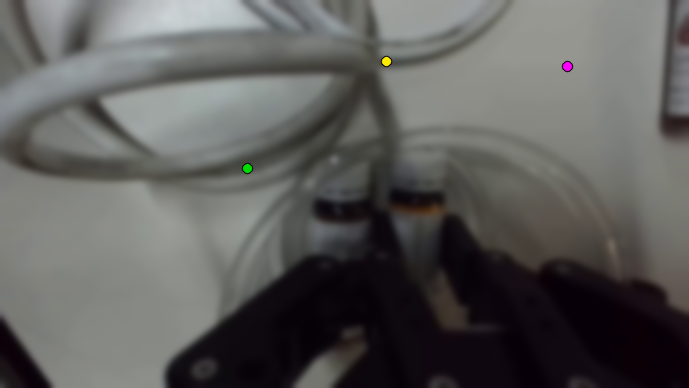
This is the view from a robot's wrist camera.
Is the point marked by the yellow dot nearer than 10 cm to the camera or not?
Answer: nope
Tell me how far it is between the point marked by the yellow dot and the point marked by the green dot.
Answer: 7.3 cm
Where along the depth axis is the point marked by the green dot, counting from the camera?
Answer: 16.5 cm
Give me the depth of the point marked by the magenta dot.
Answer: 17.1 cm
